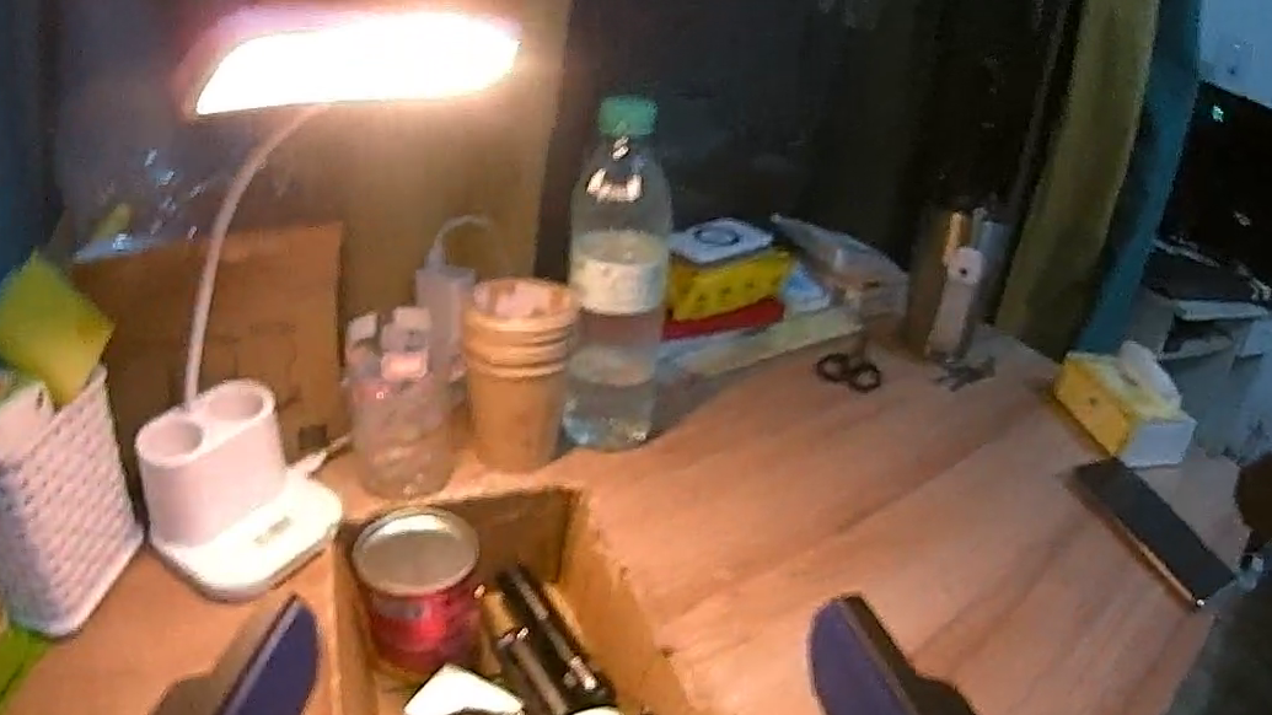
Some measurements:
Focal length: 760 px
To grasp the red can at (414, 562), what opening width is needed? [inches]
2.0in

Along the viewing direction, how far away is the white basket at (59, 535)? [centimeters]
32.0cm

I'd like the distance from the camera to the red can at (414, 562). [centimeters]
32.6cm

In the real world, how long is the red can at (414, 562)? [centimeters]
7.5cm

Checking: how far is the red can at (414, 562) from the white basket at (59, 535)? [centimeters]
18.9cm

